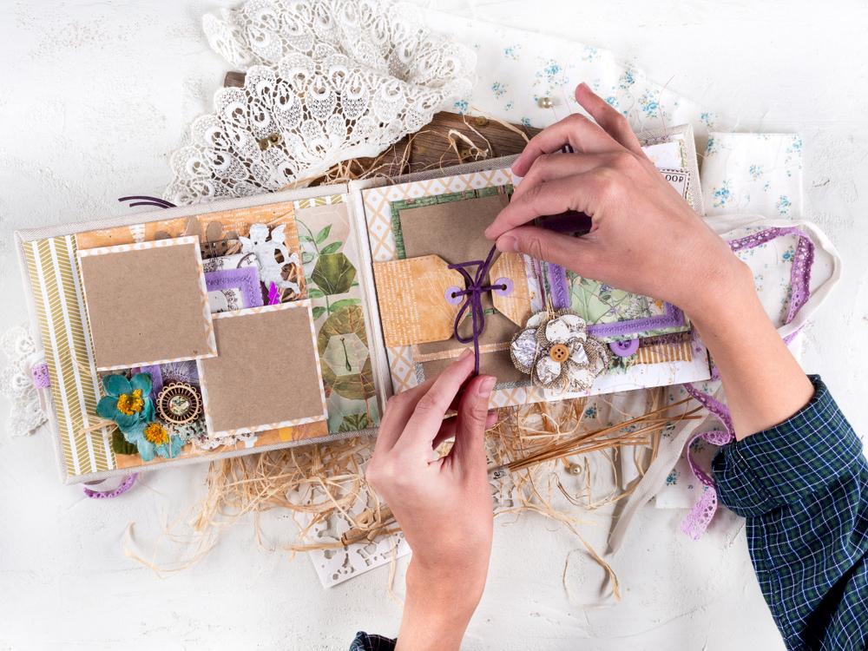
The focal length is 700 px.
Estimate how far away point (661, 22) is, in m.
0.524
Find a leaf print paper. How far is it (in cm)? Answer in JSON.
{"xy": [337, 312], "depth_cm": 47.6}
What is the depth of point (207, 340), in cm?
46.1
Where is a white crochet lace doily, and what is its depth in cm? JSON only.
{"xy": [301, 121], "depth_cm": 49.2}
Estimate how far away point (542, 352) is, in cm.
45.5
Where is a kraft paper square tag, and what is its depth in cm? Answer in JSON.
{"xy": [147, 303], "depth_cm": 46.0}
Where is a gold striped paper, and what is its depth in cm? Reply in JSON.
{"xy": [68, 351], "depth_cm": 47.8}
